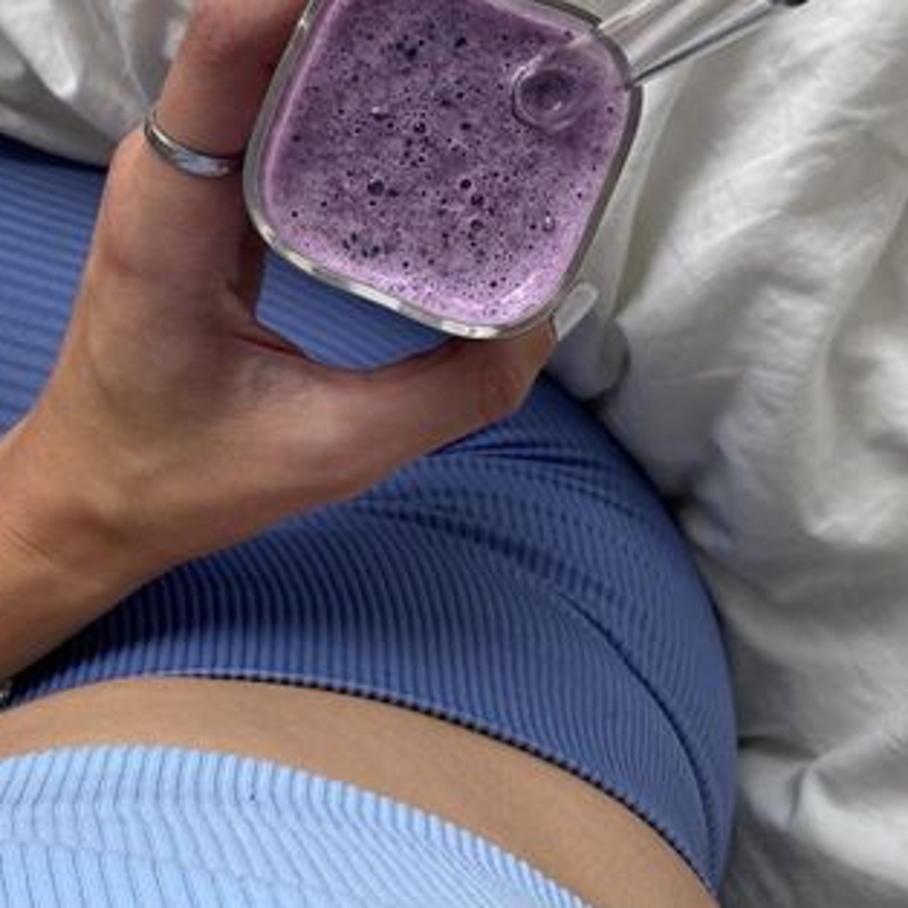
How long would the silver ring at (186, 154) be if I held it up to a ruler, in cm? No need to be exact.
2 centimetres.
